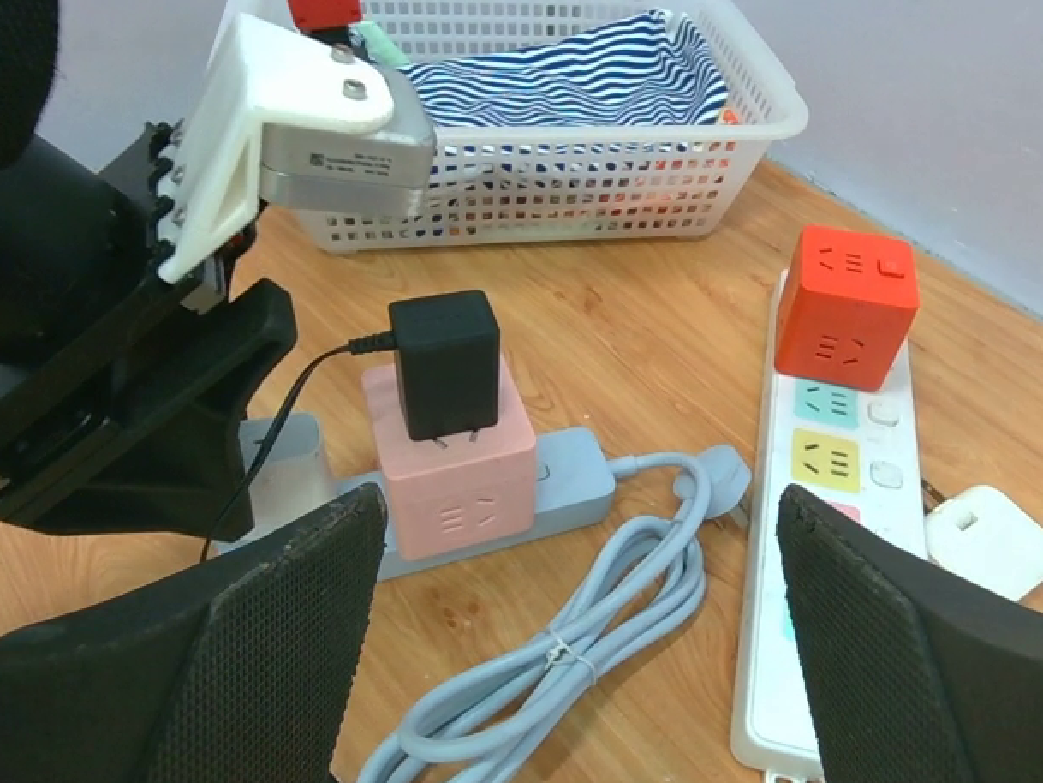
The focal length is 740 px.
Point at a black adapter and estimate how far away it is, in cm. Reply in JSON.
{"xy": [446, 326], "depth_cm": 25.1}
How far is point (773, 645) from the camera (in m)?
0.299
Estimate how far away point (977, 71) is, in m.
0.497
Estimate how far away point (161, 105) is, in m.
0.554
